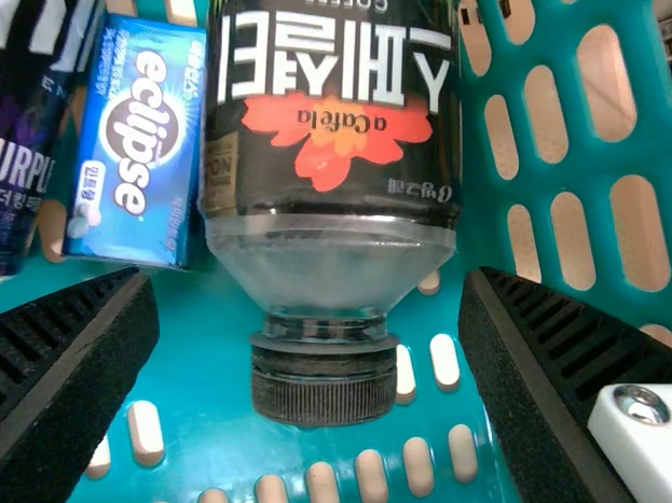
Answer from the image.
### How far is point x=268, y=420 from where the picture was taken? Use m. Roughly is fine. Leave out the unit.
0.15

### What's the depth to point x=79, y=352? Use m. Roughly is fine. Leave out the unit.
0.08

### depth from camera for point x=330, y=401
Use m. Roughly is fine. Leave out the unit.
0.10

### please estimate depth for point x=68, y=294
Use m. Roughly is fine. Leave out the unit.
0.10

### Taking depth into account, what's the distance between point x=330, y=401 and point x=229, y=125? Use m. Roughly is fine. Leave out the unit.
0.07

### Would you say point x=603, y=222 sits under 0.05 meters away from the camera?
no

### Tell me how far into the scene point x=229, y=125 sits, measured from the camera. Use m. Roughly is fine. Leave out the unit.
0.09

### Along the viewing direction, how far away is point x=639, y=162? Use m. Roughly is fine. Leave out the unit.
0.08

